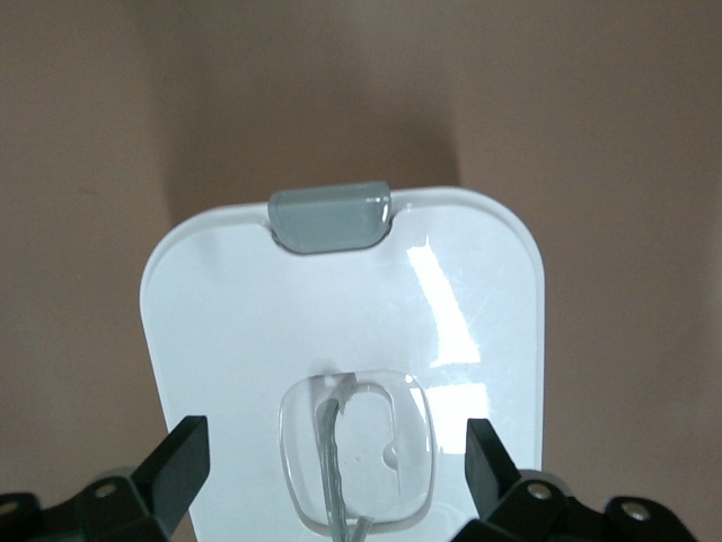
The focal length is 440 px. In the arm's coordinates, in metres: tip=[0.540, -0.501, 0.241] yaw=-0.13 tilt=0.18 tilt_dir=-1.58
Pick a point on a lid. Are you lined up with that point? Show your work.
Lid: at (342, 360)
Going straight down, the gripper lands at: (343, 338)
Gap right in the image ≈ -0.001 m
Gap up in the image ≈ -0.015 m
Image right, in the arm's axes = (cos(yaw), sin(yaw)) = (cos(-0.13), sin(-0.13)) = (0.992, -0.130)
Image up, in the arm's axes = (-sin(yaw), cos(yaw)) = (0.130, 0.992)
Move = gap right * image right + gap up * image up = -0.001 * (0.992, -0.130) + (-0.015) * (0.130, 0.992) = (-0.003, -0.015) m
Goal = tip + move = (0.540, -0.501) + (-0.003, -0.015) = (0.537, -0.516) m
Length of the move = sqrt((-0.003)^2 + (-0.015)^2) = 0.015 m
Lined up (within 0.02 m)? 0.015 < 0.02, so yes
